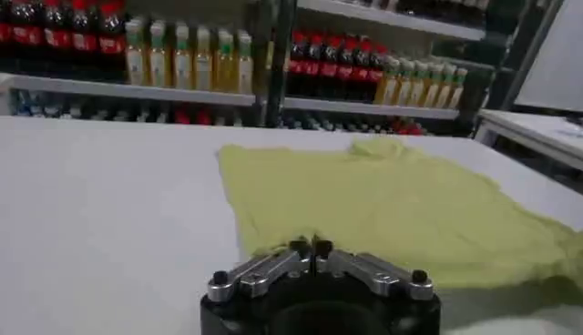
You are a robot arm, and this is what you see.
[INFO] extra depth of the spot at pixel column 271, row 65 over the spot at pixel column 48, row 253: 28.8 in
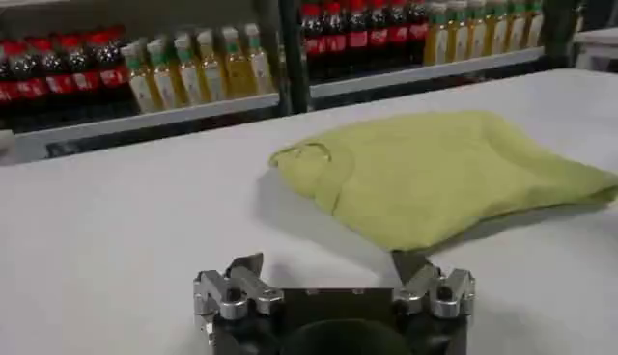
[INFO] extra depth of the T-shirt at pixel column 435, row 173 over the spot at pixel column 17, row 333: 3.1 in
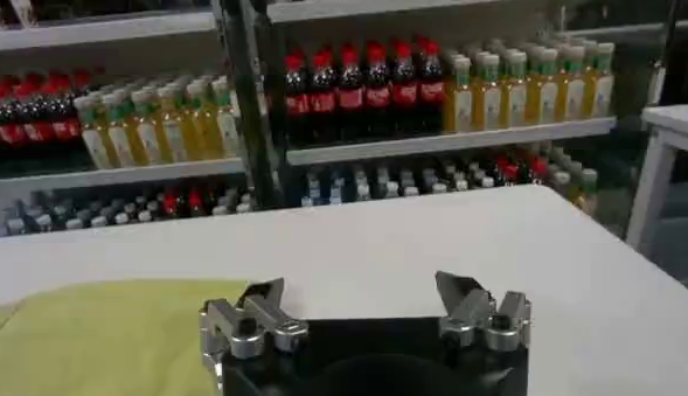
[INFO] extra depth of the spot at pixel column 245, row 161 over the T-shirt at pixel column 91, row 337: 25.5 in
